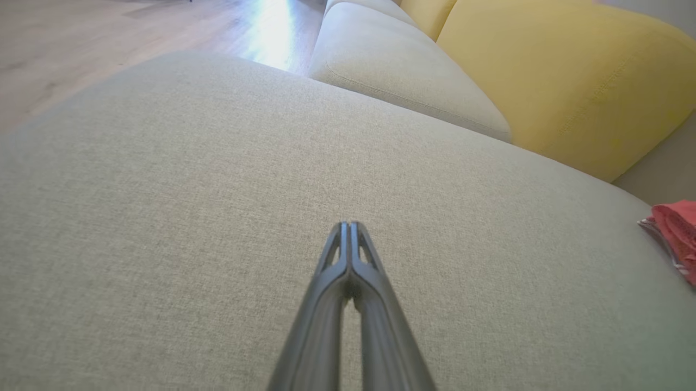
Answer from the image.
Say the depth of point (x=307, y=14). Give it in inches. about 100.1 in
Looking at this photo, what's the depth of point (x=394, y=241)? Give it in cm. about 22.6 cm
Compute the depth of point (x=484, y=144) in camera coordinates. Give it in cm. about 44.1 cm
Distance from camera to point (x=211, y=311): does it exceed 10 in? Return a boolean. false
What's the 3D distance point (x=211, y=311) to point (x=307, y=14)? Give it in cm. about 309.0 cm
